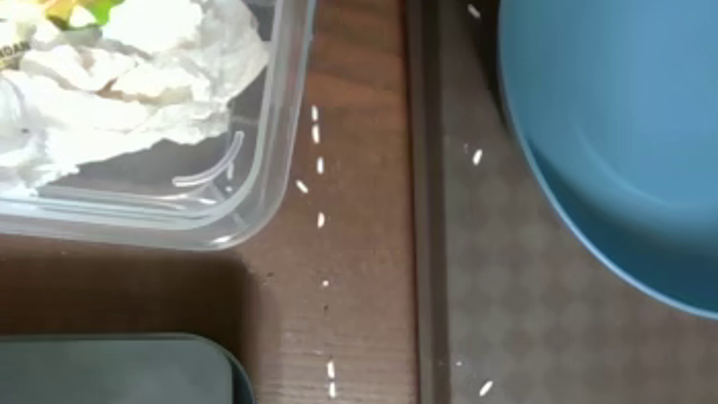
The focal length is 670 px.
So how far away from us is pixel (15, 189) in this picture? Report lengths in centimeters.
19 centimeters.

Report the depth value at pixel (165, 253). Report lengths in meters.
0.26 meters.

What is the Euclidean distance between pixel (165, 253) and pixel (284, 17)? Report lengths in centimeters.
10 centimeters.

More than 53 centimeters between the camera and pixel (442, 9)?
No.

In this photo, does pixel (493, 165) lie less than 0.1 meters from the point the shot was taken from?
No.

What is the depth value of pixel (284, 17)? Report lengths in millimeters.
262 millimeters.

